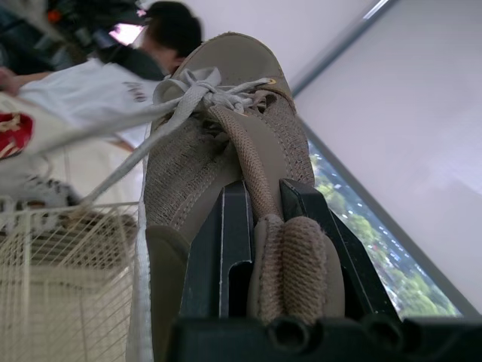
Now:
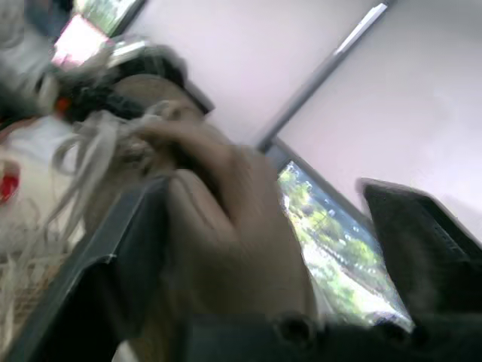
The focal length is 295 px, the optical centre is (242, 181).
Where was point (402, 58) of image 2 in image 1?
[431, 31]
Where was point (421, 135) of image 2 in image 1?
[439, 115]
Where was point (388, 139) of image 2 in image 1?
[404, 118]
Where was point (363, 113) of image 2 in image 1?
[382, 88]
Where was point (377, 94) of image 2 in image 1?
[399, 69]
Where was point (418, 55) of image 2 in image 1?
[449, 28]
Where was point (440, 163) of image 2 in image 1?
[454, 146]
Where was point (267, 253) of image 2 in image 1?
moved
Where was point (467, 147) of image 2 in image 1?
out of view
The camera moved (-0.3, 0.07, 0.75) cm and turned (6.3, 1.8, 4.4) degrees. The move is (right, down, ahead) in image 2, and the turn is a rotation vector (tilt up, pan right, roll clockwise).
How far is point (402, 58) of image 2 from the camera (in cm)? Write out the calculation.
Match in image 1: (431, 31)
Lens distortion: small
Without the rotation = (431, 31) rotated by (-6.3, -1.8, -4.4) degrees = (399, 60)
Shift in x = 399 − 402 = -3 px, too small to triangulate
Depth ≈ 88.6 cm
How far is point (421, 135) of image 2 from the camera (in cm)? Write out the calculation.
Match in image 1: (439, 115)
Lens distortion: small
Without the rotation = (439, 115) rotated by (-6.3, -1.8, -4.4) degrees = (418, 135)
Shift in x = 418 − 421 = -3 px, too small to triangulate
Depth ≈ 84.2 cm
